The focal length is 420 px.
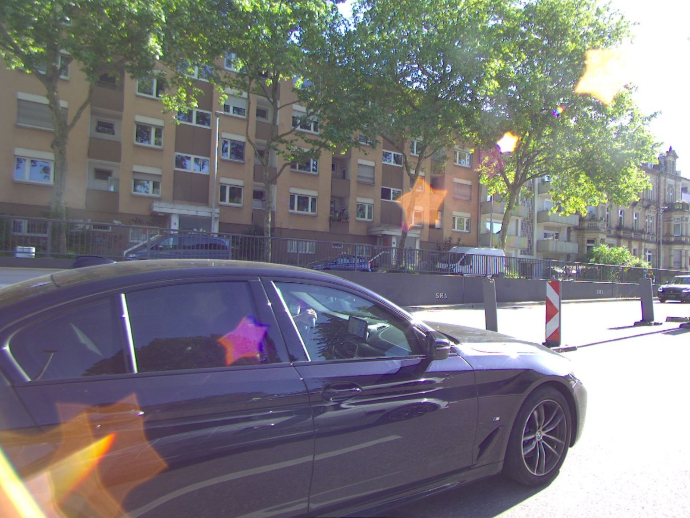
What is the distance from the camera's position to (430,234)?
115 feet

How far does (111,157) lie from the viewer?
23.9 metres

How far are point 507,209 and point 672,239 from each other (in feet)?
120

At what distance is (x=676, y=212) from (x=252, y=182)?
54.1m

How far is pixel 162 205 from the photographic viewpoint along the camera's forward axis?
76.5 feet

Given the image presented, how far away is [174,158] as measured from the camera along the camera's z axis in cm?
3043

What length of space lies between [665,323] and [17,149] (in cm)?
2804

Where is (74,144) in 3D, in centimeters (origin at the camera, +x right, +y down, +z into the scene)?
(-1450, -588, 2308)

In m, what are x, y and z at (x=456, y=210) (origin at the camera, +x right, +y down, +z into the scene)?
(9.60, -4.06, 36.58)

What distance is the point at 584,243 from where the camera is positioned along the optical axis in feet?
156

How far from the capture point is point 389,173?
33.4 meters

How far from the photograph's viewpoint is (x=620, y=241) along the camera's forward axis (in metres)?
49.6

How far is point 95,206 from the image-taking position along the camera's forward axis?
2352 centimetres

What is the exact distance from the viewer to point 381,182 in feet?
108

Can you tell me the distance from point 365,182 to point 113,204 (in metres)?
16.8

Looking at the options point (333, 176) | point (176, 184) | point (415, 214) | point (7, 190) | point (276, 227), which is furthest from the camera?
point (415, 214)

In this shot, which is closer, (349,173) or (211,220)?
(211,220)

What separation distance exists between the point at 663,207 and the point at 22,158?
6572cm

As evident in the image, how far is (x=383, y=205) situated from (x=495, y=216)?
12482mm

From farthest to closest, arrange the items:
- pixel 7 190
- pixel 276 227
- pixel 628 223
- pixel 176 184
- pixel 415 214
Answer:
pixel 628 223, pixel 415 214, pixel 276 227, pixel 176 184, pixel 7 190

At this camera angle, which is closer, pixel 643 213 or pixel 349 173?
pixel 349 173

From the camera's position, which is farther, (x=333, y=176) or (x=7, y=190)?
(x=333, y=176)

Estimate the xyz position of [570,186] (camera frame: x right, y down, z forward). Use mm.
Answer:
(17375, -5355, 32353)
